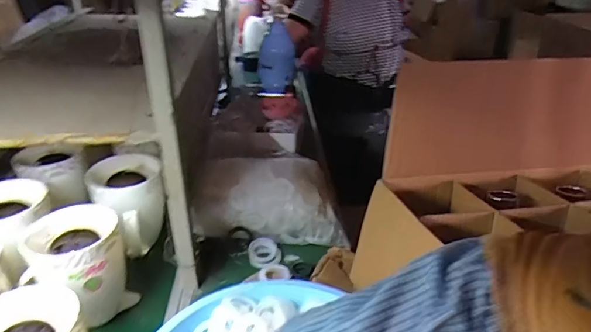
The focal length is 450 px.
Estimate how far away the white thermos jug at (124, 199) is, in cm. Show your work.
Opposite edges: (132, 153), (132, 257)
Real size ≈ 23.2 cm
Size in the image = 257 − 153 = 104 px
Distance = focal length × real size ÷ size in the image = 450 × 23.2 ÷ 104 = 100.4 cm
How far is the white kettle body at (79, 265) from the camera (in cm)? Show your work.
Opposite edges: (89, 203), (89, 327)
Real size ≈ 22.4 cm
Size in the image = 327 − 203 = 124 px
Distance = focal length × real size ÷ size in the image = 450 × 22.4 ÷ 124 = 81.3 cm
